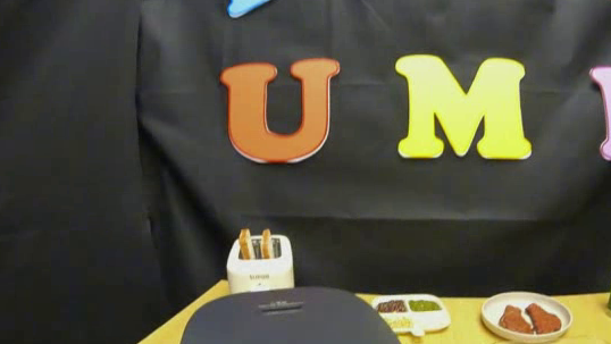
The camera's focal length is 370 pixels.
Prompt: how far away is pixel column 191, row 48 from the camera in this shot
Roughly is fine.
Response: 38 inches.

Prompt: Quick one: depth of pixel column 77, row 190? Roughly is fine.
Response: 32 inches.

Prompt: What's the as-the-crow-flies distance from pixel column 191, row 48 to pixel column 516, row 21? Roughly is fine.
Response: 36 inches.

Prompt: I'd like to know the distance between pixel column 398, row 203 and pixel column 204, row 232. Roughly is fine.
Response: 21 inches.

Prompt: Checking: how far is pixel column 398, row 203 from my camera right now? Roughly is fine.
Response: 35 inches.

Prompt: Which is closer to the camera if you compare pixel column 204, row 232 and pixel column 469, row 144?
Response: Pixel column 469, row 144.

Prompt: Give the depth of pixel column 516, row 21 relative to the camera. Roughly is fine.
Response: 31 inches.

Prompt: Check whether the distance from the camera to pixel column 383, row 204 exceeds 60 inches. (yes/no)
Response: No.

